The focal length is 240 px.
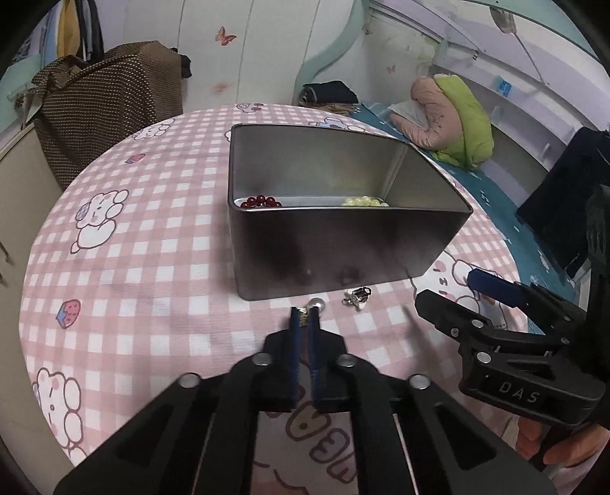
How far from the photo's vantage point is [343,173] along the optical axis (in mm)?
193

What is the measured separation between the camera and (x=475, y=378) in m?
0.070

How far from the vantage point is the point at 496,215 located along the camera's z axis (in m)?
0.927

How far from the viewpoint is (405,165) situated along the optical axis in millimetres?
182

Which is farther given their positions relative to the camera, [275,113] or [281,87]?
[281,87]

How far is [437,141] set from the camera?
111.9 cm

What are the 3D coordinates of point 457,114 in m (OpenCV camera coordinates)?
(0.905, -0.845, 1.002)

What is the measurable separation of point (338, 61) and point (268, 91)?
0.536 m

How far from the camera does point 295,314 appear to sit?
11.5cm

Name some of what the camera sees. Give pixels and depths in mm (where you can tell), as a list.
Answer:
- red bead bracelet [261,201]
- pale yellow bead bracelet [363,201]
- pearl earring [316,303]
- grey metal tin [343,243]: 113 mm

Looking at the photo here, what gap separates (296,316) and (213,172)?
0.567 feet

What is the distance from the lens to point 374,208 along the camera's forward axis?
9.9 centimetres

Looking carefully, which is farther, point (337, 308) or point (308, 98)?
point (308, 98)

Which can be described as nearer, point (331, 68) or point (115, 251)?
point (115, 251)

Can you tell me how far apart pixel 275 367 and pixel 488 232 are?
30.7cm

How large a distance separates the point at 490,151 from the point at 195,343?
1.704 meters

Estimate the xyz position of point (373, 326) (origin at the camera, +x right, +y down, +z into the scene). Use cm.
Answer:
(4.2, 4.4, 13.8)

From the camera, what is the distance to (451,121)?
1021mm
